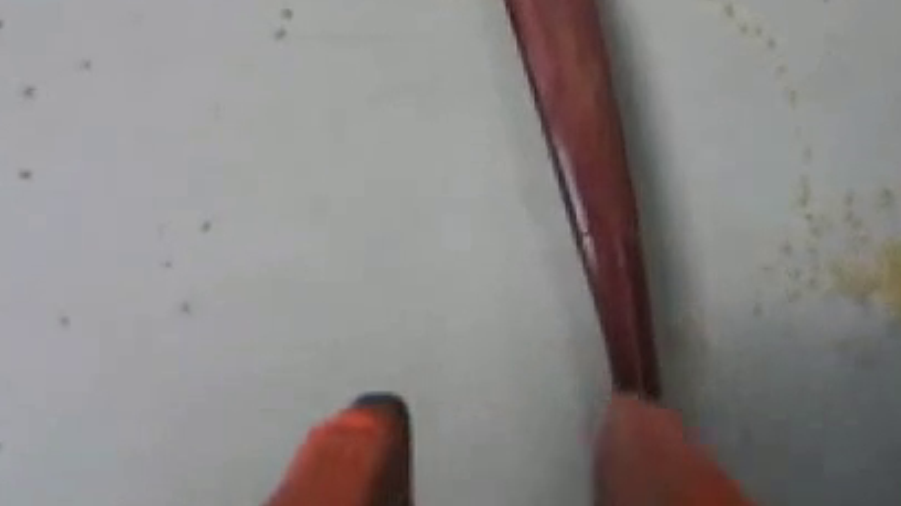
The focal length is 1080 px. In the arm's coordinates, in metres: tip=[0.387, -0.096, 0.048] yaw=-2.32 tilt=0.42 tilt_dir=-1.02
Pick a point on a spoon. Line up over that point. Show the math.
Spoon: at (573, 100)
Going straight down, the gripper lands at: (472, 395)
Error right in the image ≈ 0.015 m
Error up in the image ≈ 0.048 m
Image right, in the arm's axes = (cos(yaw), sin(yaw)) = (cos(-2.32), sin(-2.32)) = (-0.681, -0.732)
Image up, in the arm's axes = (-sin(yaw), cos(yaw)) = (0.732, -0.681)
Move = error right * image right + error up * image up = 0.015 * (-0.681, -0.732) + 0.048 * (0.732, -0.681) = (0.025, -0.044) m
Target = tip + move = (0.387, -0.096) + (0.025, -0.044) = (0.412, -0.140) m
Length of the move = sqrt(0.025^2 + (-0.044)^2) = 0.051 m
Already lined up (within 0.02 m)? 0.051 >= 0.02, so no
